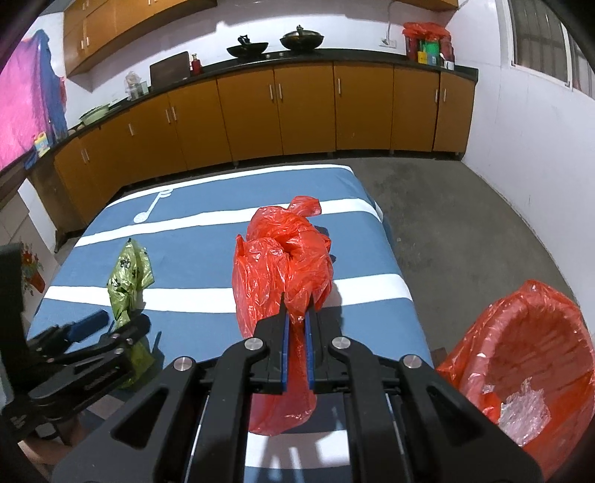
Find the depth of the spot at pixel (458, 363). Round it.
Around 14 centimeters

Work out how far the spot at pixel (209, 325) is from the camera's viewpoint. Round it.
Around 18 centimeters

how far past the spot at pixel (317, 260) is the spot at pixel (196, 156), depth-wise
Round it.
Around 137 centimeters

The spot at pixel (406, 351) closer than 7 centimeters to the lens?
No

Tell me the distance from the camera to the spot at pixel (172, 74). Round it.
Around 138 centimeters

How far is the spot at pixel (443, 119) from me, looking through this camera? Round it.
Around 129 centimeters

